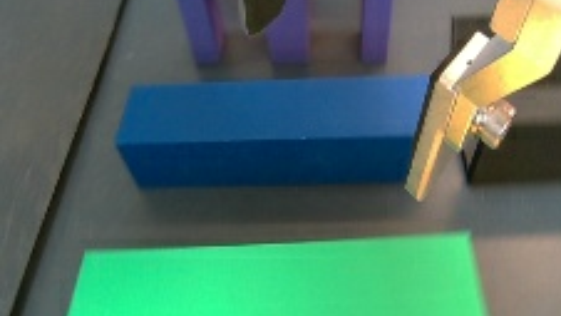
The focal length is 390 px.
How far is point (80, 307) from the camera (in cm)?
18.9
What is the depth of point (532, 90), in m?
0.279
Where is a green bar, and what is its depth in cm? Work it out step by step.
Position in the image: (398, 299)
Edge pixels: (71, 315), (480, 295)
Apparent size = √((480 − 71)² + (315 − 295)²) = 409 px
True size ≈ 19.6 cm
Depth = focal length × true size / apparent size = 390 × 19.6 / 409 = 18.7 cm
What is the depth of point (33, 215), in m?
0.241
